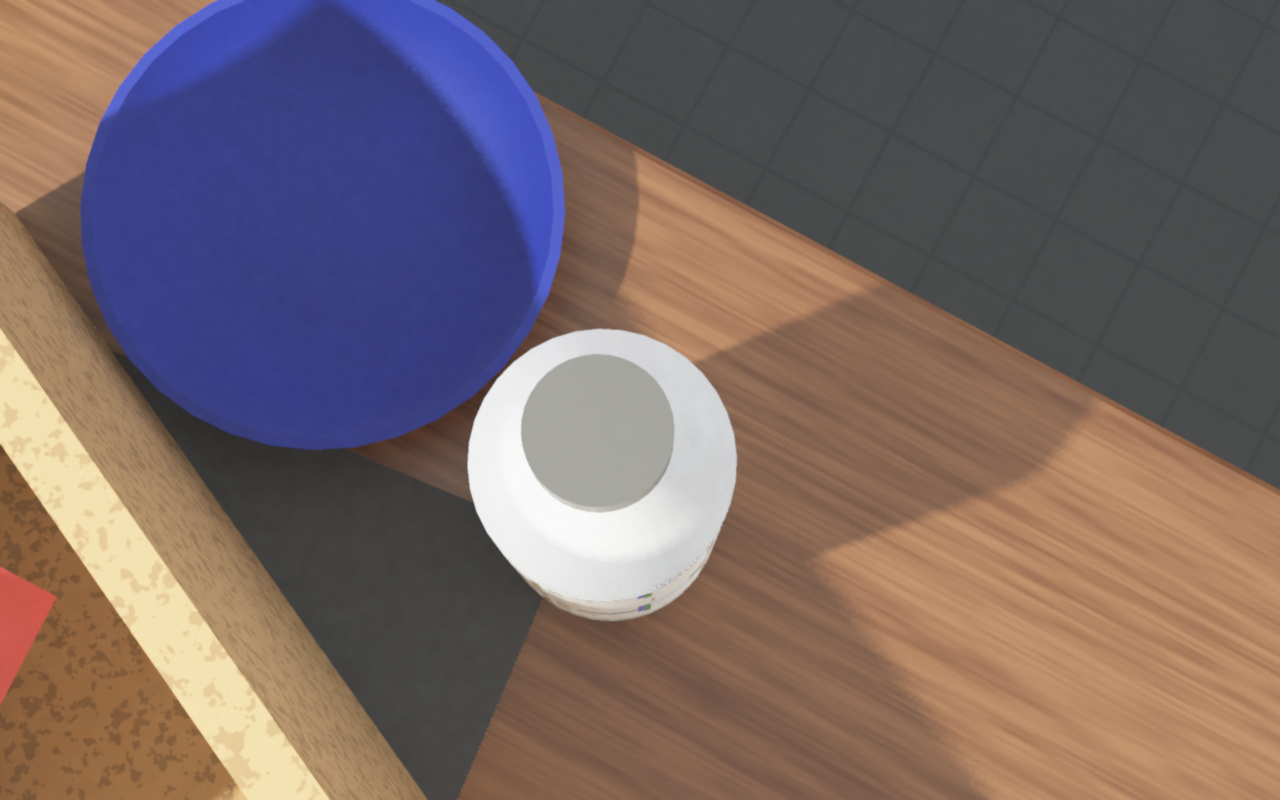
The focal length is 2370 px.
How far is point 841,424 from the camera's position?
649mm

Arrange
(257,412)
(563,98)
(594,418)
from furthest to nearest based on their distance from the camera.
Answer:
(563,98) > (257,412) > (594,418)

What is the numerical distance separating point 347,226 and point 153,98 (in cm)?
6.2

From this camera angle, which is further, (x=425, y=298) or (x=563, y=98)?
(x=563, y=98)

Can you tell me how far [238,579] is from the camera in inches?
22.45

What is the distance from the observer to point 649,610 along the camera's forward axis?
620 mm

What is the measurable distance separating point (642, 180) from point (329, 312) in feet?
0.308

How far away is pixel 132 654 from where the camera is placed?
0.636m

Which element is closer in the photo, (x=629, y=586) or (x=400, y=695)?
(x=629, y=586)

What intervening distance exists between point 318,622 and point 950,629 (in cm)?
17.1

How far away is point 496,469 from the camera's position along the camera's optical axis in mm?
499

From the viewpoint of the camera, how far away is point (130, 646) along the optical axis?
25.06 inches

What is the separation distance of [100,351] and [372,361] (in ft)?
0.237

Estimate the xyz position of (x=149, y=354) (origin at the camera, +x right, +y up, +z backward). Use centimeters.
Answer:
(-12.9, 1.2, -62.5)

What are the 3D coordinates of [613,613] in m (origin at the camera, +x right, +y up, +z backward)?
(-0.007, -0.054, -0.594)

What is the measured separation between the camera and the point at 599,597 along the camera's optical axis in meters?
0.518

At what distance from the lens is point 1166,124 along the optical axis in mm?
1405
